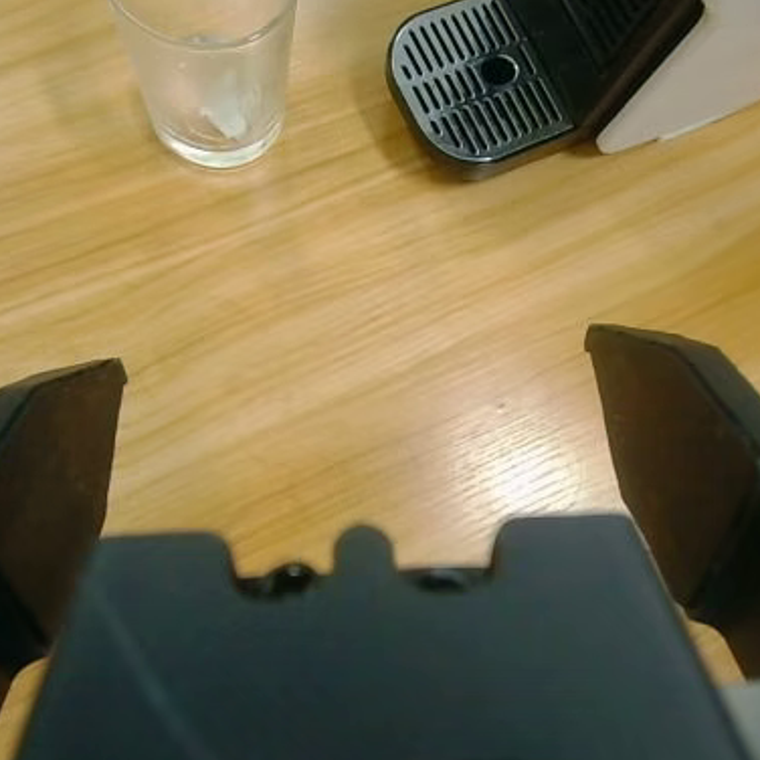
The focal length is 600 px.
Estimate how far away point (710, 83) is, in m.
0.284
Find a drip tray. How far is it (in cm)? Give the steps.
Position in the image: (465, 73)
Edges: (433, 9), (506, 155)
Size in the image = √((506 − 433)² + (155 − 9)²) = 163 px
Actual size ≈ 8.2 cm
Depth = focal length × actual size / size in the image = 600 × 8.2 / 163 = 30.2 cm
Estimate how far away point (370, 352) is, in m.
0.288
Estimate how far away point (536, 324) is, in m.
0.302
